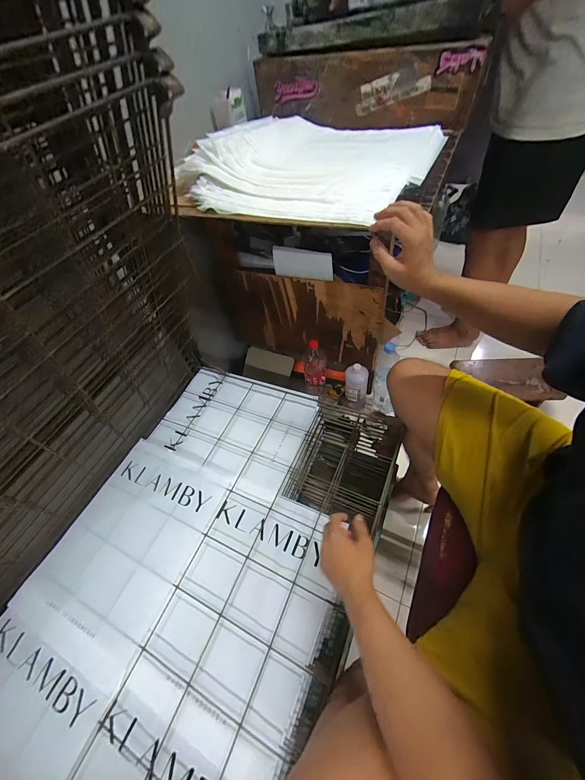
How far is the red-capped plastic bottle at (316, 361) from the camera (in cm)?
108.2
